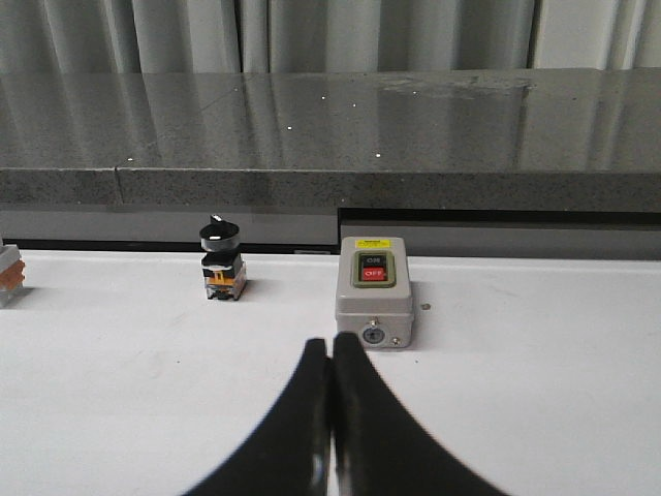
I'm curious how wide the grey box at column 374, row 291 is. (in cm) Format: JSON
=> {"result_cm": 5.6}
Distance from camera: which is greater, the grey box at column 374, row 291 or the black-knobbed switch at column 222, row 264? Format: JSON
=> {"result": "black-knobbed switch"}
